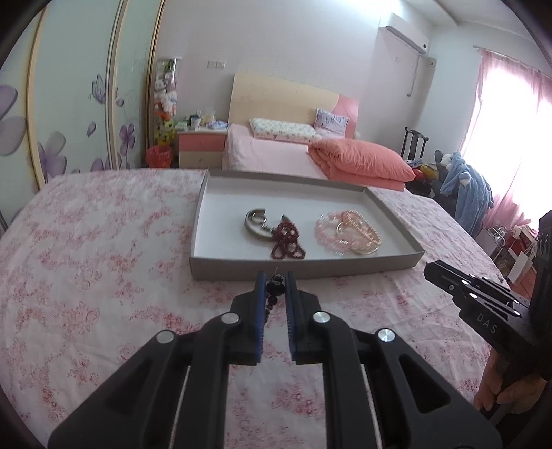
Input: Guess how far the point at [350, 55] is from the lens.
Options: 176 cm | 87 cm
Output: 176 cm
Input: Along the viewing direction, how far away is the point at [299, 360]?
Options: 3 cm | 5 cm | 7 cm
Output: 7 cm
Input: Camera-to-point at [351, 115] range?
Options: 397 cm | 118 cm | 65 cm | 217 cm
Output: 217 cm
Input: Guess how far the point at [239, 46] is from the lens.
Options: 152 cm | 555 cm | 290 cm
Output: 152 cm
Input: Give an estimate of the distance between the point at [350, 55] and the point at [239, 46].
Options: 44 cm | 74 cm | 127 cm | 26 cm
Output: 127 cm
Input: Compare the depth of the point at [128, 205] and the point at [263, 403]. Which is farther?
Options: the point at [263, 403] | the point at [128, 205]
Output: the point at [128, 205]
